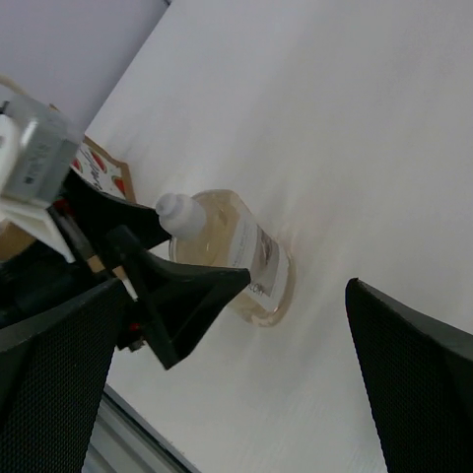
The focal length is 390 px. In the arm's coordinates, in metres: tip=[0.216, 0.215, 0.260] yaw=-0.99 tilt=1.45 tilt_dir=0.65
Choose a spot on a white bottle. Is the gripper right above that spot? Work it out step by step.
White bottle: at (213, 229)
Where the gripper would land: (379, 386)
Gap right in the image ~ -0.071 m
Gap up in the image ~ 0.096 m
Image right, in the arm's axes = (cos(yaw), sin(yaw)) = (cos(-0.99), sin(-0.99)) = (0.549, -0.836)
Image up, in the arm's axes = (-sin(yaw), cos(yaw)) = (0.836, 0.549)
Move = gap right * image right + gap up * image up = -0.071 * (0.549, -0.836) + 0.096 * (0.836, 0.549) = (0.041, 0.112) m
Target = tip + move = (0.216, 0.215) + (0.041, 0.112) = (0.257, 0.327) m
Distance to move = sqrt(0.041**2 + 0.112**2) = 0.119 m
Lined up (within 0.02 m)? 0.119 >= 0.02, so no
